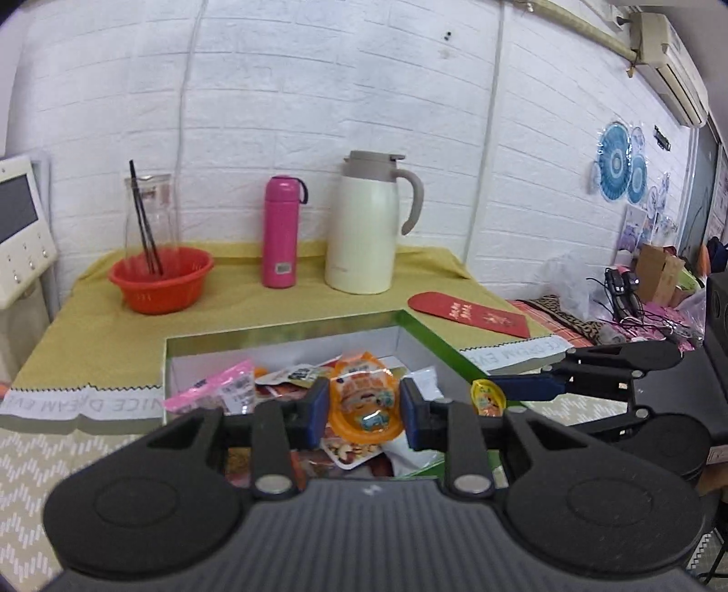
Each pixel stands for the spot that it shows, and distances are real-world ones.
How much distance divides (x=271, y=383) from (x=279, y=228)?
0.333 m

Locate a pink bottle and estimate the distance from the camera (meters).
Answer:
[280,231], 0.565 meters

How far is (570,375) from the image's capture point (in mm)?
186

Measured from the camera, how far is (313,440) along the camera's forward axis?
10.3 centimetres

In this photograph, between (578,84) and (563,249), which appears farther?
(563,249)

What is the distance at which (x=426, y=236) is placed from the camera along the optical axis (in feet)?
2.561

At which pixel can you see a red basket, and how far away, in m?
(161,285), 0.406 m

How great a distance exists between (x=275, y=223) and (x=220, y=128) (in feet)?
0.700

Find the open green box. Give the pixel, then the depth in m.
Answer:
[282, 337], 0.344 m

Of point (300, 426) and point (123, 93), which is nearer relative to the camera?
point (300, 426)

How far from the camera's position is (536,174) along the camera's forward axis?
0.830 metres

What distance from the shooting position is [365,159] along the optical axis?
552mm

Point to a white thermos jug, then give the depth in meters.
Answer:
[366,222], 0.582 meters

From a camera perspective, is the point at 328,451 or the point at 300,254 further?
the point at 300,254

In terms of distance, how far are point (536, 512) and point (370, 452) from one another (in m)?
0.224

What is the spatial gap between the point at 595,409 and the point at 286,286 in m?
0.544

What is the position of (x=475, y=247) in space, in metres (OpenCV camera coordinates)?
(0.260, -0.143, 0.848)

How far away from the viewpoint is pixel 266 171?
0.579 m

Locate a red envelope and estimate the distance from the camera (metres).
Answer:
(469, 315), 0.595 metres

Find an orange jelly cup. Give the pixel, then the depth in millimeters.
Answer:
[364, 403], 153 millimeters

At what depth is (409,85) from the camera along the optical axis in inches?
23.83

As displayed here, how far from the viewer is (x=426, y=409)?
0.113 metres

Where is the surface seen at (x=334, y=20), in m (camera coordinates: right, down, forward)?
(-0.080, -0.547, 0.485)
